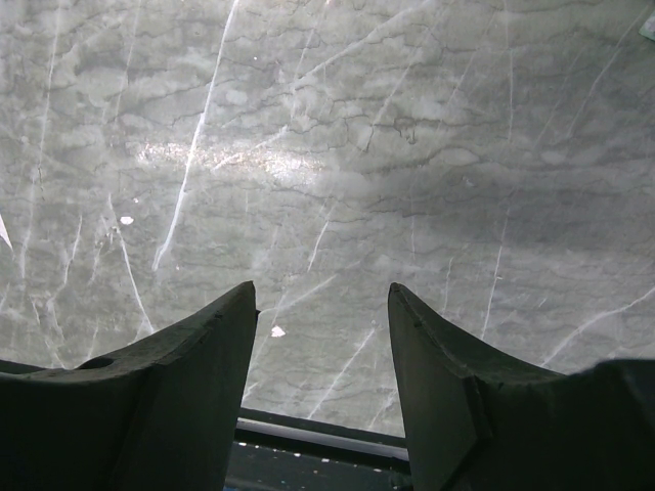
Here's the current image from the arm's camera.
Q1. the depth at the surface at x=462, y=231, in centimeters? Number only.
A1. 19.4

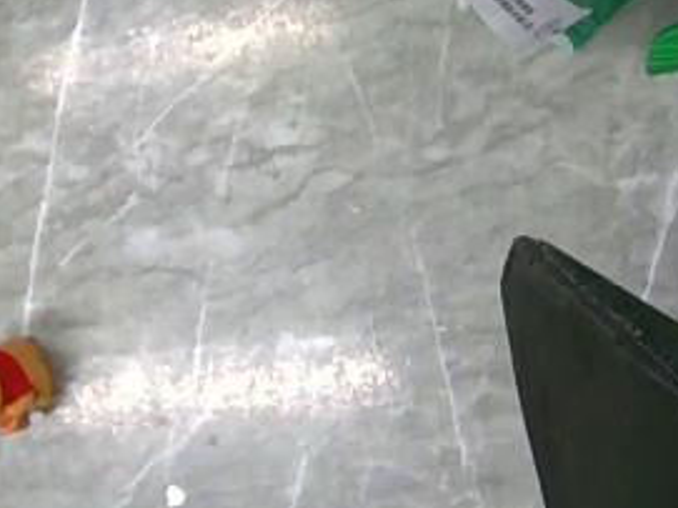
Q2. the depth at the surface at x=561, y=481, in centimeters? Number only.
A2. 12.5

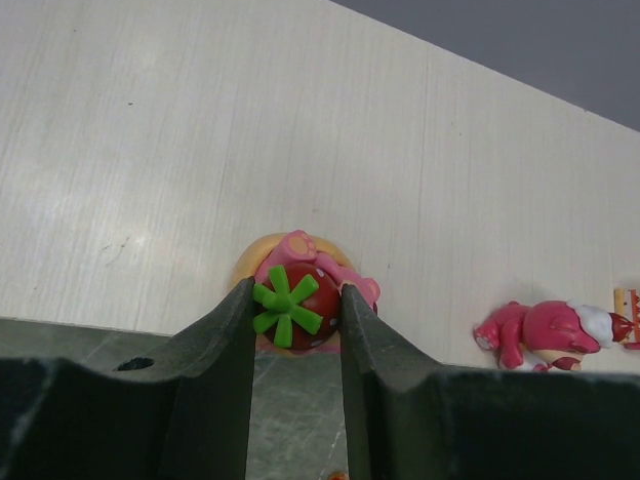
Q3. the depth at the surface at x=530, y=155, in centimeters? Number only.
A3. 27.6

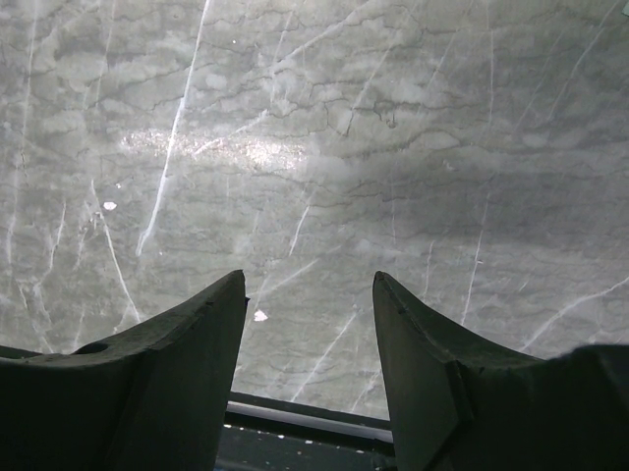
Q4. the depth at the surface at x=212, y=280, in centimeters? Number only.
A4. 22.8

